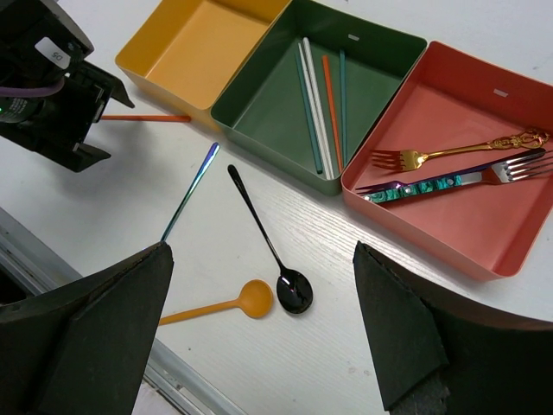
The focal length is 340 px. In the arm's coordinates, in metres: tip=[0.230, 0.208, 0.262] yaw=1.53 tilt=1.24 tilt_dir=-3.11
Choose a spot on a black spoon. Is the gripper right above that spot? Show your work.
Black spoon: at (295, 291)
Going straight down, the gripper lands at: (316, 300)
Error right in the picture ≈ -0.021 m
Error up in the picture ≈ 0.007 m
Picture right, in the arm's axes = (cos(yaw), sin(yaw)) = (cos(1.53), sin(1.53)) = (0.041, 0.999)
Picture up, in the arm's axes = (-sin(yaw), cos(yaw)) = (-0.999, 0.041)
Move = error right * picture right + error up * picture up = -0.021 * (0.041, 0.999) + 0.007 * (-0.999, 0.041) = (-0.008, -0.021) m
Target = tip + move = (0.230, 0.208) + (-0.008, -0.021) = (0.222, 0.187) m
Length of the move = sqrt((-0.008)^2 + (-0.021)^2) = 0.022 m
Lined up (within 0.02 m)? 0.022 >= 0.02, so no
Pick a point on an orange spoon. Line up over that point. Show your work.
Orange spoon: at (254, 300)
Going straight down, the gripper lands at: (316, 300)
Error right in the picture ≈ -0.069 m
Error up in the picture ≈ -0.001 m
Picture right, in the arm's axes = (cos(yaw), sin(yaw)) = (cos(1.53), sin(1.53)) = (0.041, 0.999)
Picture up, in the arm's axes = (-sin(yaw), cos(yaw)) = (-0.999, 0.041)
Move = error right * picture right + error up * picture up = -0.069 * (0.041, 0.999) + (-0.001) * (-0.999, 0.041) = (-0.002, -0.069) m
Target = tip + move = (0.230, 0.208) + (-0.002, -0.069) = (0.228, 0.139) m
Length of the move = sqrt((-0.002)^2 + (-0.069)^2) = 0.069 m
Lined up already (within 0.02 m)? 0.069 >= 0.02, so no
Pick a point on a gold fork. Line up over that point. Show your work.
Gold fork: at (406, 160)
Going straight down, the gripper lands at: (316, 300)
Error right in the picture ≈ 0.113 m
Error up in the picture ≈ 0.158 m
Picture right, in the arm's axes = (cos(yaw), sin(yaw)) = (cos(1.53), sin(1.53)) = (0.041, 0.999)
Picture up, in the arm's axes = (-sin(yaw), cos(yaw)) = (-0.999, 0.041)
Move = error right * picture right + error up * picture up = 0.113 * (0.041, 0.999) + 0.158 * (-0.999, 0.041) = (-0.153, 0.119) m
Target = tip + move = (0.230, 0.208) + (-0.153, 0.119) = (0.077, 0.327) m
Length of the move = sqrt((-0.153)^2 + 0.119^2) = 0.194 m
Lined up already (within 0.02 m)? 0.194 >= 0.02, so no
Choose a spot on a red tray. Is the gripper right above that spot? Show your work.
Red tray: at (458, 99)
Going straight down, the gripper lands at: (316, 300)
Error right in the picture ≈ 0.184 m
Error up in the picture ≈ 0.236 m
Picture right, in the arm's axes = (cos(yaw), sin(yaw)) = (cos(1.53), sin(1.53)) = (0.041, 0.999)
Picture up, in the arm's axes = (-sin(yaw), cos(yaw)) = (-0.999, 0.041)
Move = error right * picture right + error up * picture up = 0.184 * (0.041, 0.999) + 0.236 * (-0.999, 0.041) = (-0.228, 0.193) m
Target = tip + move = (0.230, 0.208) + (-0.228, 0.193) = (0.002, 0.401) m
Length of the move = sqrt((-0.228)^2 + 0.193^2) = 0.299 m
Lined up (within 0.02 m)? 0.299 >= 0.02, so no
